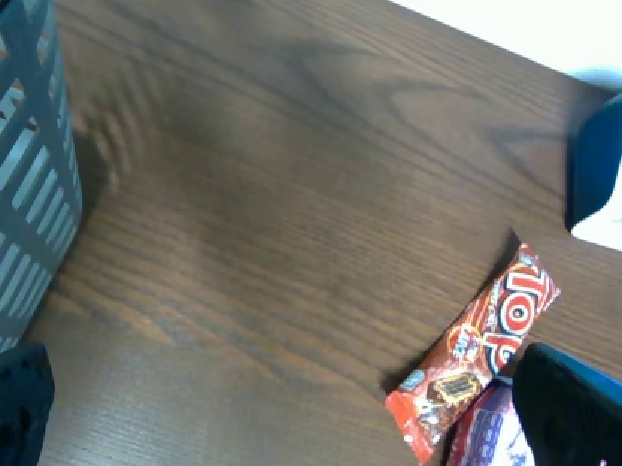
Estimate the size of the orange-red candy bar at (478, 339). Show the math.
True size ~ 16.4 cm
Edges: (403, 433), (540, 264)
Apparent size = sqrt((540 - 403)**2 + (433 - 264)**2) = 218 px
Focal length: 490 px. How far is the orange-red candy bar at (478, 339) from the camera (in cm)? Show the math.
Distance = focal length * true size / apparent size = 490 * 16.4 / 218 = 36.9 cm
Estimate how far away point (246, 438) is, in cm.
31.6
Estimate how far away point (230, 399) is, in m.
0.321
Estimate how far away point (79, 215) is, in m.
0.321
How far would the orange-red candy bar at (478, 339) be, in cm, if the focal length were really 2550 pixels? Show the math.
Distance = focal length * true size / apparent size = 2550 * 16.4 / 218 = 191.8 cm
